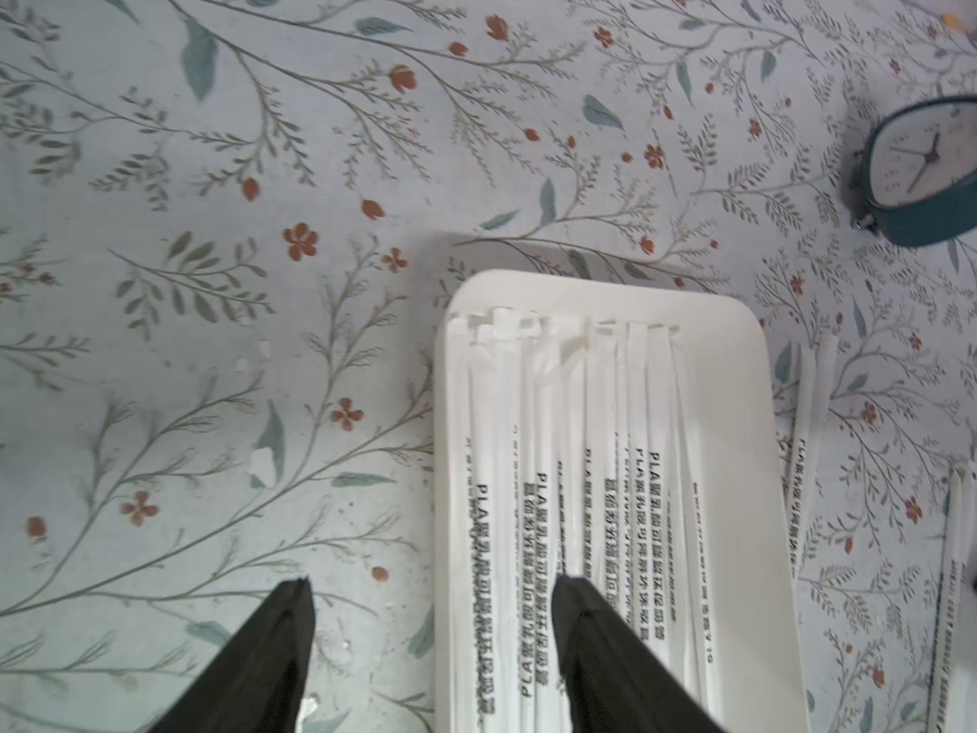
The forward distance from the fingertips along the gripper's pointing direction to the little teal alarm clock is 0.263 m.
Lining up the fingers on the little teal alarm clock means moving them 0.349 m right and 0.074 m up.
